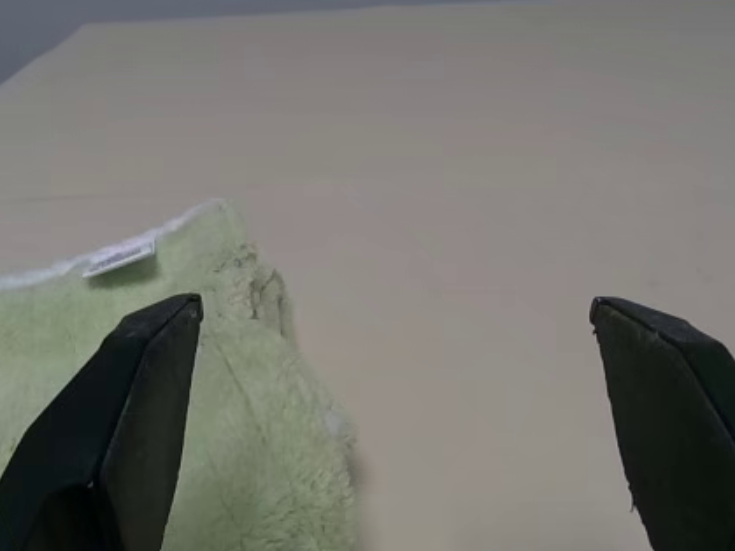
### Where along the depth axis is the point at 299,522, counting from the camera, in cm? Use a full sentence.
The distance from the camera to the point at 299,522 is 16.7 cm.

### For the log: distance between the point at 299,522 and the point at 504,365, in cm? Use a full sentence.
The point at 299,522 and the point at 504,365 are 12.8 cm apart.

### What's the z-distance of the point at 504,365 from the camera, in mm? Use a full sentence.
From where the picture was taken, the point at 504,365 is about 273 mm away.

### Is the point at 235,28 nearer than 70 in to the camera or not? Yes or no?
Yes

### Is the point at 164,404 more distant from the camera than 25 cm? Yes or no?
No

